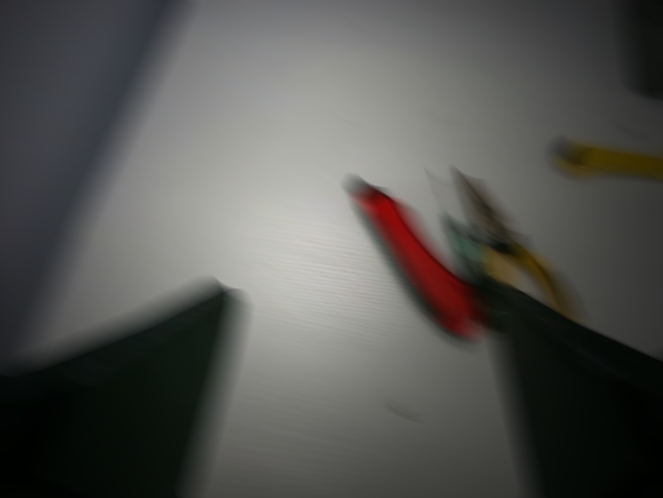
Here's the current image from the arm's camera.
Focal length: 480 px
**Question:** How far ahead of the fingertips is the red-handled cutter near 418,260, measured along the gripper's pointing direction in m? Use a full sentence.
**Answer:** The red-handled cutter near 418,260 lies ahead of the gripper tips, along the gripper axis, by 0.147 m.

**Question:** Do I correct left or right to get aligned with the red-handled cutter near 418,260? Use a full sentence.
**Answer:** Measured against the claw, the red-handled cutter near 418,260 lies right.

